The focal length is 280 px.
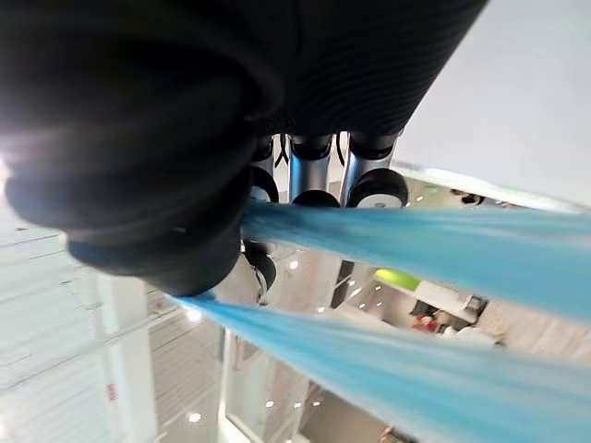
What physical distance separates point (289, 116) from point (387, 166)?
0.053 meters

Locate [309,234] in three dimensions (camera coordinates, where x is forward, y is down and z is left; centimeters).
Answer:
(9.9, 0.1, -0.8)

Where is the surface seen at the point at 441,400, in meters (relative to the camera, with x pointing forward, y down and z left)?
(0.061, 0.037, -0.034)

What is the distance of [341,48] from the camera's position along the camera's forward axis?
0.051 meters

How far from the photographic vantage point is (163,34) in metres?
0.040

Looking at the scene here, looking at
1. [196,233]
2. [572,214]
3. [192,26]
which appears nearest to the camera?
[192,26]

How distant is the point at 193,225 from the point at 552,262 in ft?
0.288

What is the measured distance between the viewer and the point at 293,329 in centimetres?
8.2

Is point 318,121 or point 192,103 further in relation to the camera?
point 318,121

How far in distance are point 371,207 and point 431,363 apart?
5.1 cm

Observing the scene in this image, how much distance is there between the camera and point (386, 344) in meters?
0.074

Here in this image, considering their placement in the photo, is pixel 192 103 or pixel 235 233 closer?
pixel 192 103

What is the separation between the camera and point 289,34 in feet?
0.157

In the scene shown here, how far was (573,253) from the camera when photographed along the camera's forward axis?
0.069 meters

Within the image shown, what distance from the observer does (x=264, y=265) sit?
12.2 cm

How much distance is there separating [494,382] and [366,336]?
0.096ft

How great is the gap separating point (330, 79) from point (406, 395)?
0.072 m

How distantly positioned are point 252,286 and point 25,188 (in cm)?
6.6

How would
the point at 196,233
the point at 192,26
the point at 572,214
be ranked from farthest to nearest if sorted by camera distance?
the point at 572,214
the point at 196,233
the point at 192,26

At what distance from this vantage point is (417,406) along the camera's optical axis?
0.202 feet

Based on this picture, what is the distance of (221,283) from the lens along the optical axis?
0.084 m

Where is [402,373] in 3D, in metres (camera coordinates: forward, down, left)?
(0.067, 0.034, -0.028)

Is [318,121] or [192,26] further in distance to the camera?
[318,121]
